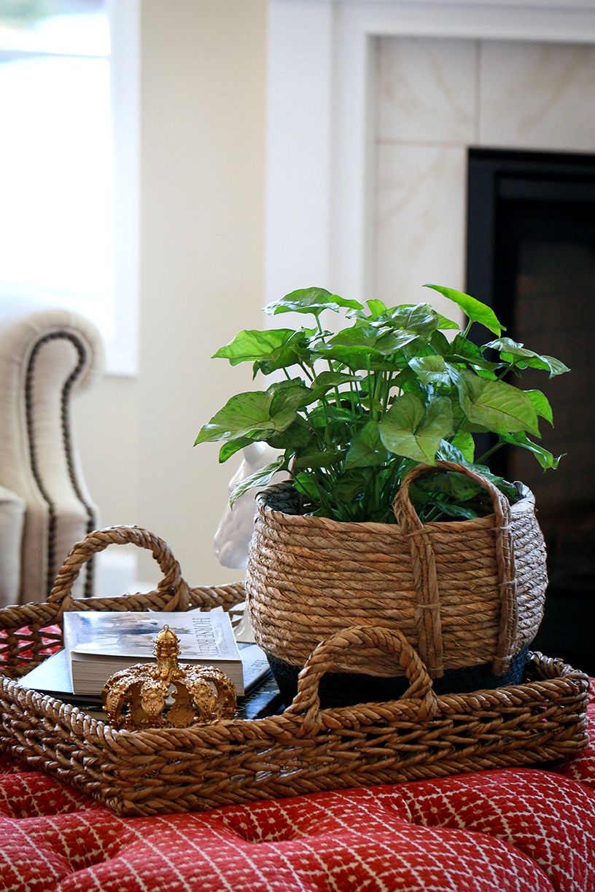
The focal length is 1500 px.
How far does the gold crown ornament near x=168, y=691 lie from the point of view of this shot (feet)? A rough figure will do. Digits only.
4
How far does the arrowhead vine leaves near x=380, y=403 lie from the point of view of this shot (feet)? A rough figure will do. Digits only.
5
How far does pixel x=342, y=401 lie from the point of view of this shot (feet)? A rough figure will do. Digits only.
5
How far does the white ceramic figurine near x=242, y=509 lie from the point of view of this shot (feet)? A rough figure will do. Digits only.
5
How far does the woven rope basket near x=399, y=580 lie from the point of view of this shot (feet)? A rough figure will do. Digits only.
4
